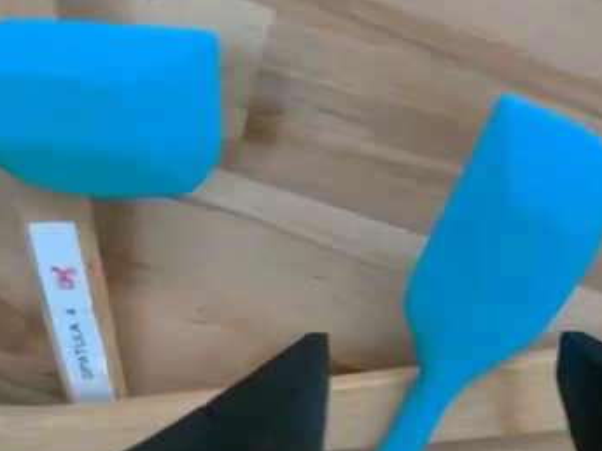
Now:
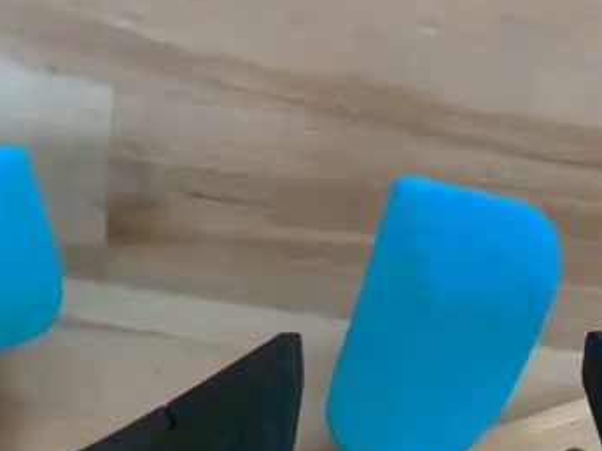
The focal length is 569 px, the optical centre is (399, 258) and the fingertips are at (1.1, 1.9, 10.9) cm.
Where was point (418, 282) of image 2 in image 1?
[501, 190]
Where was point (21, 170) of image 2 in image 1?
[209, 53]
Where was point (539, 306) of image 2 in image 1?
[596, 234]
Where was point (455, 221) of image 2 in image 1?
[539, 143]
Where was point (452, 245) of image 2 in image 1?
[533, 163]
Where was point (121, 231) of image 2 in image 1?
[254, 130]
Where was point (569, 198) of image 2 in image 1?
out of view
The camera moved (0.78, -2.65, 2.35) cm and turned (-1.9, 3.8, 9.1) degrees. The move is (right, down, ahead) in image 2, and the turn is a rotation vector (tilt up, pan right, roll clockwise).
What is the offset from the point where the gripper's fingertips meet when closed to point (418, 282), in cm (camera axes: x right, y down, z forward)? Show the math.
Match in image 1: (501, 190)
Lens distortion: small
Corrected for the turn = (501, 190) rotated by (1.9, -3.8, -9.1) degrees = (450, 159)
Disparity in y = 159 − 282 = -123 px
Pixels from centre = 159 − 258 = -99 px
Depth = (focal length × move down − pixels from centre × move ahead) / disparity = (569 × (-2.65) − (-99) × 2.35) / (-123) = (-1507.85 − (-232.65)) / (-123) = -1275.2 / (-123) = 10.4 cm
Right of the camera = (x − centre x) × depth / focal length = (418 − 399) × 10.4 / 569 = 0.3 cm
Down from the camera = (y − centre y) × depth / focal length = (282 − 258) × 10.4 / 569 = 0.4 cm
From the fingertips = (right, down, depth) − fingertips = (0.3, 0.4, 10.4) − (1.1, 1.9, 10.9) = (-0.8, -1.5, -0.5) cm
Would the fingertips close on that exact spot? maybe
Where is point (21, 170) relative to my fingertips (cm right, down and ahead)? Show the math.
Match in image 1: (209, 53)
Lens distortion: small
Corrected for the turn = (209, 53) rotated by (1.9, -3.8, -9.1) degrees = (130, 63)
Disparity in x = 130 − 21 = 109 px
Pixels from centre = 130 − 399 = -269 px
Depth = (focal length × move right − pixels from centre × move ahead) / disparity = (569 × 0.78 − (-269) × 2.35) / 109 = (443.82 − (-632.15)) / 109 = 1075.97 / 109 = 9.9 cm
Right of the camera = (x − centre x) × depth / focal length = (21 − 399) × 9.9 / 569 = -6.6 cm
Down from the camera = (y − centre y) × depth / focal length = (170 − 258) × 9.9 / 569 = -1.5 cm
From the fingertips = (right, down, depth) − fingertips = (-6.6, -1.5, 9.9) − (1.1, 1.9, 10.9) = (-7.7, -3.4, -1.0) cm
Would the fingertips close on that exact spot? no
